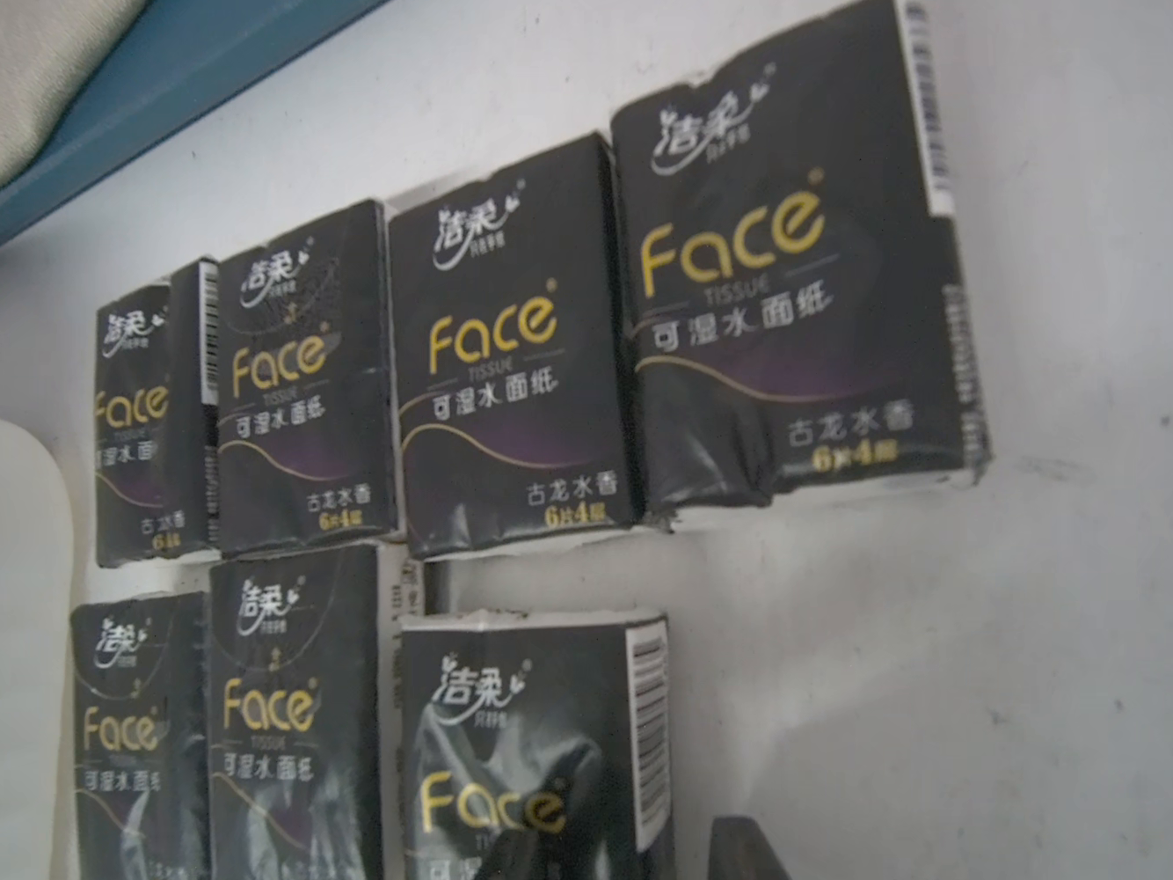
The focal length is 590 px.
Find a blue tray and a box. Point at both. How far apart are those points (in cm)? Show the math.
Blue tray: pixel (202, 6), depth: about 16.2 cm
Box: pixel (788, 204), depth: about 8.1 cm
Difference in the image plane: about 16.0 cm
Depth difference = 16.2 - 8.1 = 8.1 cm
Distance = sqrt(difference in the image plane^2 + depth difference^2) = sqrt(16.0^2 + 8.1^2) = 17.9 cm
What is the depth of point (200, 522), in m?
0.13
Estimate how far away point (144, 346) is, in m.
0.14
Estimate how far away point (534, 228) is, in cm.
9.8
